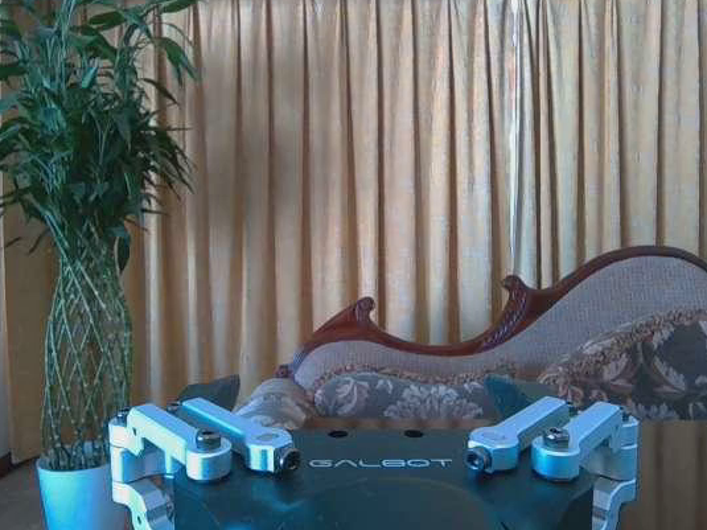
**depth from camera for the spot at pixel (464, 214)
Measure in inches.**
98.4 in

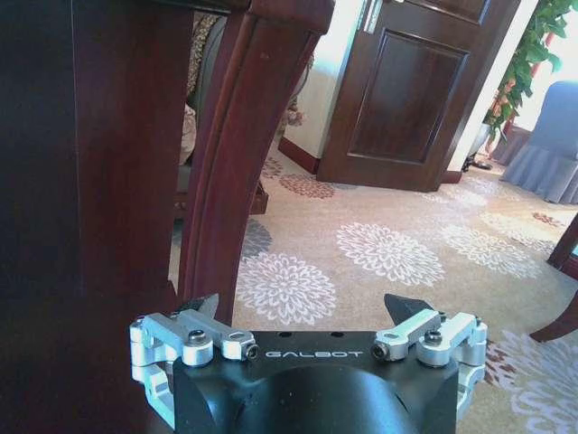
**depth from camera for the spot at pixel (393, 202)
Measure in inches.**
75.5 in

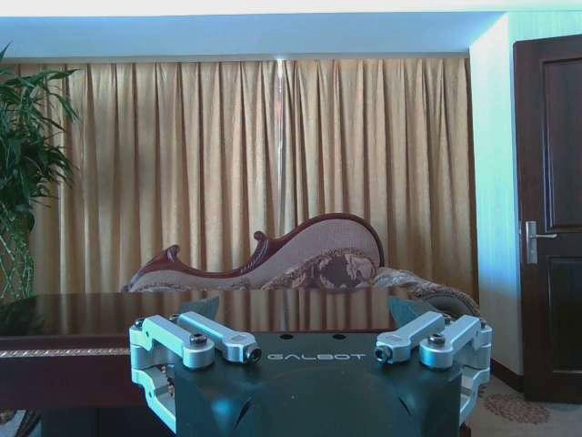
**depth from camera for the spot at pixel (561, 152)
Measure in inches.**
76.3 in

